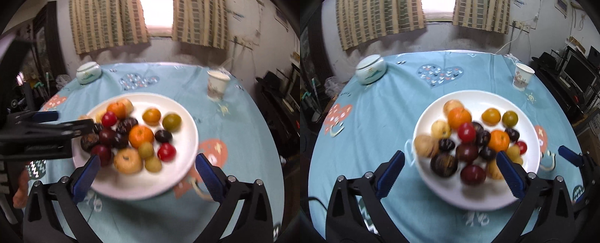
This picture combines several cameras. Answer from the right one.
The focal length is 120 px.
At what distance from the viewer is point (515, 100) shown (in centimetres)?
31.0

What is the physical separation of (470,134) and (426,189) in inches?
4.81

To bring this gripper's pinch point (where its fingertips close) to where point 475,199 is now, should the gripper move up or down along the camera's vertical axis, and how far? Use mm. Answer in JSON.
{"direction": "down", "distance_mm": 95}

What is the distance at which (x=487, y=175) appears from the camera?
0.180m

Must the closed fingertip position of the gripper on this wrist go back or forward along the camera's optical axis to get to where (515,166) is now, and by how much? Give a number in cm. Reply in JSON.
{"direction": "back", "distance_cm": 5.2}

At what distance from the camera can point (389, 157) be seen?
199 mm

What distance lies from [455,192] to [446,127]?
11.4 centimetres

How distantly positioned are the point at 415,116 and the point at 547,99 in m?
0.444

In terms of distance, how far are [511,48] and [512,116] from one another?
1.053 meters

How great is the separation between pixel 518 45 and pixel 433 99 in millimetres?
1126

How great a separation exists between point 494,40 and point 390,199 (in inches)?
48.07

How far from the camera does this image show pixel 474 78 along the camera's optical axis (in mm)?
365

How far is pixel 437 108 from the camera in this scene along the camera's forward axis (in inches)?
9.75

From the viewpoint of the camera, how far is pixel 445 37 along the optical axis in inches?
31.93

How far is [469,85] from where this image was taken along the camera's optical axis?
0.343m

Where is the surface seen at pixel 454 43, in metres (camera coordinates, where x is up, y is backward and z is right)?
(0.669, -0.865, 0.035)

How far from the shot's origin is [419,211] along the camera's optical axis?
0.467 ft

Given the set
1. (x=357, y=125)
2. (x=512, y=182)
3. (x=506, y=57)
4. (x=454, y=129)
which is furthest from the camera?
(x=506, y=57)

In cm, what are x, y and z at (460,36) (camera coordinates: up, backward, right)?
(71.7, -81.0, 8.9)

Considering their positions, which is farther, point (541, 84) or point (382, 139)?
point (541, 84)

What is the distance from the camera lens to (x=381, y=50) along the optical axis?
0.800 m

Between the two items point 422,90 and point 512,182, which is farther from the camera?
point 422,90

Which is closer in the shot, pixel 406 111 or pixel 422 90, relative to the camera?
pixel 406 111

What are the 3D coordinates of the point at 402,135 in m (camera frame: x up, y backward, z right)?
(-0.036, -0.232, -0.102)

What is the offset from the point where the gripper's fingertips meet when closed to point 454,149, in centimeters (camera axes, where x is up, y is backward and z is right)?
(-2.0, -6.8, 0.8)

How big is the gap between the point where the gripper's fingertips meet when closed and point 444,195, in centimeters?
7.6

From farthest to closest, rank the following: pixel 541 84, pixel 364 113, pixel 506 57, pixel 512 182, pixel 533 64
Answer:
pixel 533 64 → pixel 506 57 → pixel 541 84 → pixel 364 113 → pixel 512 182
